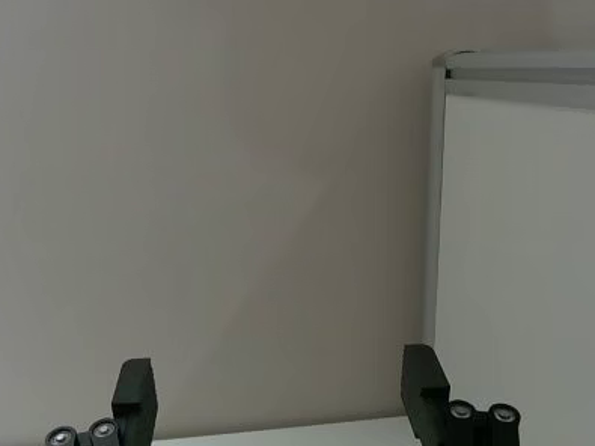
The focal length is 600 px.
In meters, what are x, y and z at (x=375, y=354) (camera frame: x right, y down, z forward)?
(0.076, 0.129, 0.588)

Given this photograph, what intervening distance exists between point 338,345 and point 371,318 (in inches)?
1.64

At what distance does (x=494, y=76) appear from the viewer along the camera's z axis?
41.6 centimetres

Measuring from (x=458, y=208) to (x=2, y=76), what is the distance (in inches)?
15.10

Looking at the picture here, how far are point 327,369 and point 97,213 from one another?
10.48 inches

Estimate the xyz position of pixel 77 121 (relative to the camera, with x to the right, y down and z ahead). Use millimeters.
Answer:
(-185, -85, 486)

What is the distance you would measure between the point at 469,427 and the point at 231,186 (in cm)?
39.7

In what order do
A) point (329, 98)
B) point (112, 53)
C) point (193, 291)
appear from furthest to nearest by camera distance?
point (193, 291)
point (329, 98)
point (112, 53)

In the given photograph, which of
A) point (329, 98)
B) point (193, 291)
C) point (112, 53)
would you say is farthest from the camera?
point (193, 291)

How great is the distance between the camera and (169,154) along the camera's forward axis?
0.504 metres

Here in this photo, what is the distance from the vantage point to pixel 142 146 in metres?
0.499

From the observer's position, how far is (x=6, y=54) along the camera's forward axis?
463mm

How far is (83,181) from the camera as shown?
1.642ft

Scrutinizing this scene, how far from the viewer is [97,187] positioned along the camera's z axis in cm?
50.4

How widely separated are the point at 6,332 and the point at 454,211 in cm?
40.9

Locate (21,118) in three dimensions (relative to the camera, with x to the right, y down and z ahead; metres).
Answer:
(-0.230, -0.087, 0.479)

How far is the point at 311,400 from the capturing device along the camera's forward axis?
0.593 metres

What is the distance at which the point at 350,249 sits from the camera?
55.2cm

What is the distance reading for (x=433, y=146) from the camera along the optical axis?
51.3cm

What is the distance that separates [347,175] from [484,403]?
216 mm

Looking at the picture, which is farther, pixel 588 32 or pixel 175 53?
pixel 588 32

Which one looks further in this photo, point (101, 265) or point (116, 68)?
point (101, 265)

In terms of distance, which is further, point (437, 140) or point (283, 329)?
point (283, 329)
